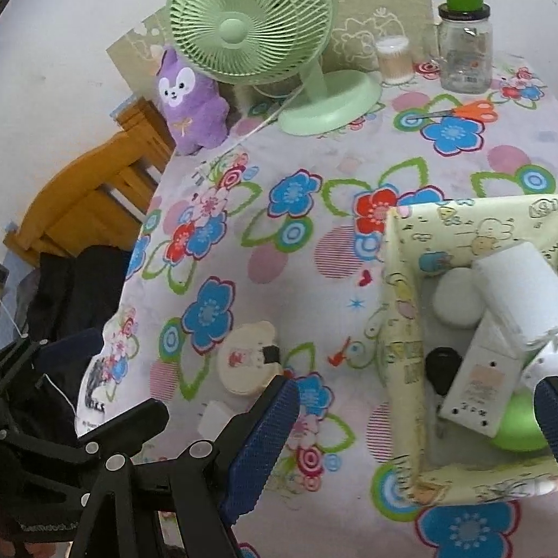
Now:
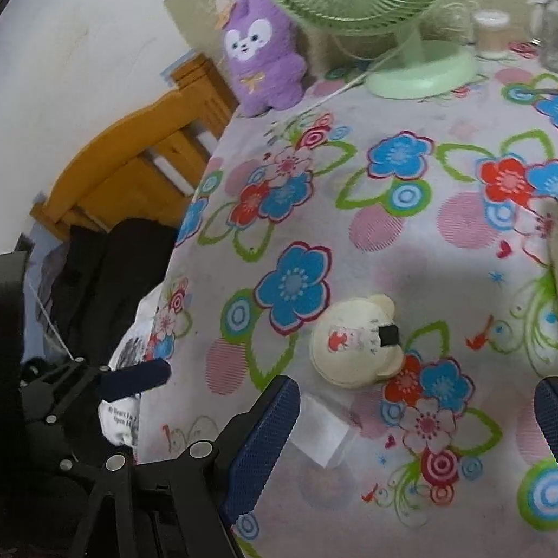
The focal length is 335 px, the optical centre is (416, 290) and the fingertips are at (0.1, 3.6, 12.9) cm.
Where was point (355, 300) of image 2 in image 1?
[247, 326]
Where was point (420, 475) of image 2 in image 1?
[295, 466]
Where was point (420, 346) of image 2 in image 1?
[294, 363]
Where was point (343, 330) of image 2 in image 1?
[239, 351]
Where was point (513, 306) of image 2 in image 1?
[367, 328]
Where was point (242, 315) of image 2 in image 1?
[174, 339]
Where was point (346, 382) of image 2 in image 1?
[240, 392]
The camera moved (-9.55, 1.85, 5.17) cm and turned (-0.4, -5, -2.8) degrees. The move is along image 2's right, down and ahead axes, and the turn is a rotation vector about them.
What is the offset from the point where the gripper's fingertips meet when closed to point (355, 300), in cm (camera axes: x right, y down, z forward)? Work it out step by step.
In image 1: (247, 326)
Lens distortion: too large to triangulate
Depth by eye ≈ 27.2 cm
Right of the camera = (x − centre x) × depth / focal length = (355 − 416) × 27.2 / 335 = -5.0 cm
Down from the camera = (y − centre y) × depth / focal length = (300 − 290) × 27.2 / 335 = 0.8 cm
Offset = (right, down, depth) − fingertips = (-5.0, 0.8, 27.2) − (0.1, 3.6, 12.9) = (-5.1, -2.8, 14.3) cm
Would the fingertips close on that exact spot? no
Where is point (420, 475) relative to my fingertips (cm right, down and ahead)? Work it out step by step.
In image 1: (295, 466)
Lens distortion: too large to triangulate
Depth by eye ≈ 21.3 cm
Right of the camera ≈ 0.3 cm
Down from the camera ≈ 13.2 cm
Offset = (right, down, depth) − fingertips = (0.3, 13.2, 21.3) − (0.1, 3.6, 12.9) = (0.2, 9.6, 8.4) cm
Would the fingertips close on that exact spot? no
